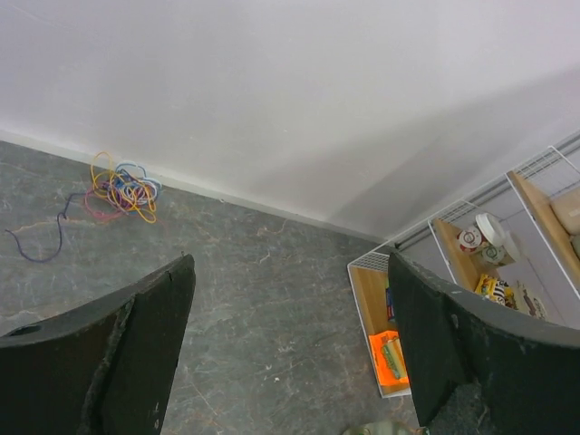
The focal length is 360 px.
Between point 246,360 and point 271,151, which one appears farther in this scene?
point 271,151

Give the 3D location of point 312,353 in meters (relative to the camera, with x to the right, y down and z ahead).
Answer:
(0.031, 0.259, 0.676)

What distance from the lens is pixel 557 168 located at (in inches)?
32.48

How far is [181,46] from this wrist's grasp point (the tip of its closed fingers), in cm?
45.9

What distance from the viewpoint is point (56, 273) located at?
484mm

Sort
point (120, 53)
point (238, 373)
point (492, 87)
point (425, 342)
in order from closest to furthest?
point (425, 342) → point (120, 53) → point (238, 373) → point (492, 87)

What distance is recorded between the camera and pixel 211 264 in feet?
2.116

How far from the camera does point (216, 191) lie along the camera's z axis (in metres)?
0.744

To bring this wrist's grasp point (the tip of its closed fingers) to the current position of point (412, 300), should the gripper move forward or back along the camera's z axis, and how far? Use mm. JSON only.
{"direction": "back", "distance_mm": 30}

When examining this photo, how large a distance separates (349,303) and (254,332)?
27.4cm

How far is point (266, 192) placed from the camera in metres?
0.798

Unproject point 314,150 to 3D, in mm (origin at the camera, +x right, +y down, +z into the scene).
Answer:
(38, -135, 712)

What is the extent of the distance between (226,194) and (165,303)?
0.655 metres

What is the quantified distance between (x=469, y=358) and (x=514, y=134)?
33.30 inches

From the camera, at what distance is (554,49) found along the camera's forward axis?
599mm

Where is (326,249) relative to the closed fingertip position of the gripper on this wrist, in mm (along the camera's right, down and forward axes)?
(78, 57, 715)

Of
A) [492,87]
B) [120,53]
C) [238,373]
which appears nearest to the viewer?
[120,53]

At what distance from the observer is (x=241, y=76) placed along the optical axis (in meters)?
0.548

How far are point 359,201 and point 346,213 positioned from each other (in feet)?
0.175

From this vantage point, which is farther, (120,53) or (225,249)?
(225,249)

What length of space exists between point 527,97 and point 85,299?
84.5 cm

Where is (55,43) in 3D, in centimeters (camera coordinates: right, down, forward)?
(-31.5, -23.0, 46.1)

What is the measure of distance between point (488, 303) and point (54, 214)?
594mm

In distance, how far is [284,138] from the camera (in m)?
0.670

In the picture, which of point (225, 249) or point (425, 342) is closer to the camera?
point (425, 342)

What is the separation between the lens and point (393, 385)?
0.717 m

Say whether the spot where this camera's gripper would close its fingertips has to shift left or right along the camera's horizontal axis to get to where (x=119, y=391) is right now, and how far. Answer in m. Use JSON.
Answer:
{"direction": "left", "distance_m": 0.041}
